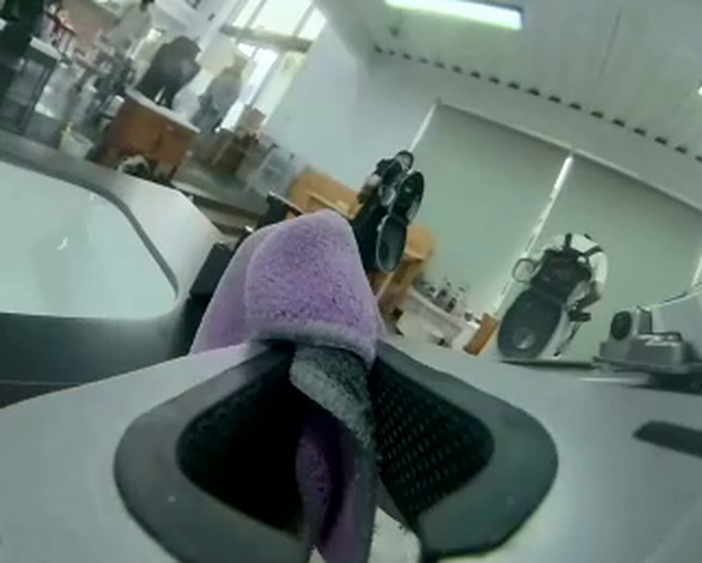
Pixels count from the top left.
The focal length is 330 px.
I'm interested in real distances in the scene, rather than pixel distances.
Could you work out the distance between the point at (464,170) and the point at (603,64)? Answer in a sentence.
It comes to 1.95 meters.

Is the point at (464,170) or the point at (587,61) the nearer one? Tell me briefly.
Should be the point at (587,61).

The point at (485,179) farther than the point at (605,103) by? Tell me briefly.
Approximately 1.11 meters.

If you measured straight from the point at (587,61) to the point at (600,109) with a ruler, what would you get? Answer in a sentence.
I'd say 0.82 meters.

